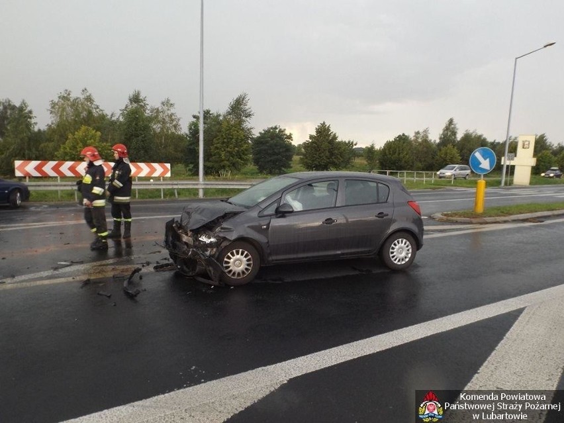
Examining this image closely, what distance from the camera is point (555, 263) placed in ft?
23.0

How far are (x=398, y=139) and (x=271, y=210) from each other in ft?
202

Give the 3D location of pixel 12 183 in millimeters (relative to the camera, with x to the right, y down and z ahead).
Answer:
(-9284, -959, 13211)

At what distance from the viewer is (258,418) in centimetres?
262

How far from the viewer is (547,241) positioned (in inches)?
352

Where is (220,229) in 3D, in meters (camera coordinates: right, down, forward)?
(-0.84, 0.24, 5.19)

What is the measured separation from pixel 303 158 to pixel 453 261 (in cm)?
4141

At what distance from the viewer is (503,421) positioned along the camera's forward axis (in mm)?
2688

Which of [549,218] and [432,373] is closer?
[432,373]

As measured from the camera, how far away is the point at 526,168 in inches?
1395

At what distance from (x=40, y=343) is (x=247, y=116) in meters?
62.5

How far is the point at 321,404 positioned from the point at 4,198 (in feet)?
46.0

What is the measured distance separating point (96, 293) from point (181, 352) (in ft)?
6.65

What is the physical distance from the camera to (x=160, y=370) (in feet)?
10.5

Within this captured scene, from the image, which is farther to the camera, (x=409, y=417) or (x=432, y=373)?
(x=432, y=373)

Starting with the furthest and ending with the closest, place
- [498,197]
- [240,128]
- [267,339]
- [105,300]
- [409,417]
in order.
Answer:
1. [240,128]
2. [498,197]
3. [105,300]
4. [267,339]
5. [409,417]

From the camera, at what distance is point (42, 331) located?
3.83m

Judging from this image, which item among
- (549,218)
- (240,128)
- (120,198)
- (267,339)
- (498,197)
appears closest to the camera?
(267,339)

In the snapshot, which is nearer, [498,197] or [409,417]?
[409,417]

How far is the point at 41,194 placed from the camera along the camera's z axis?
16812 mm

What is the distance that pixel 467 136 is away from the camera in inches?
2650

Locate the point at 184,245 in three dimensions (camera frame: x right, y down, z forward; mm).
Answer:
(-1371, 474, 5375)

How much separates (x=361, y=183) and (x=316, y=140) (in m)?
40.5
